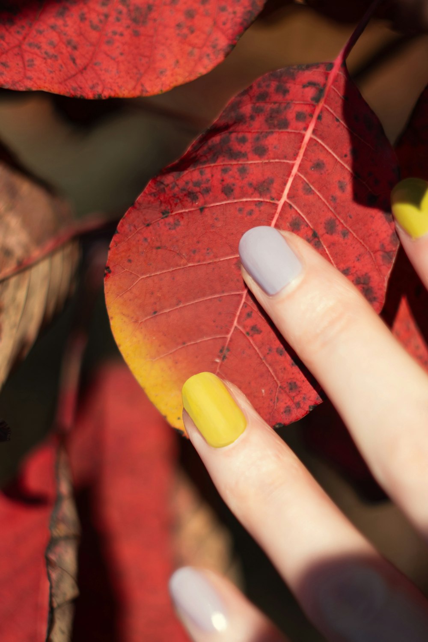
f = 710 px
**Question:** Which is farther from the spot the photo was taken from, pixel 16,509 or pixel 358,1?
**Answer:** pixel 16,509

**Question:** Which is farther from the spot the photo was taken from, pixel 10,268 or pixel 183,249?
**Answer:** pixel 10,268

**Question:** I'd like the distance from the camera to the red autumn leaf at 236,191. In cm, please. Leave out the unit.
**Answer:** 12.1

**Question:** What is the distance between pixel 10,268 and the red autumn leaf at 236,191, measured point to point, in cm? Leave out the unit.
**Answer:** 5.3

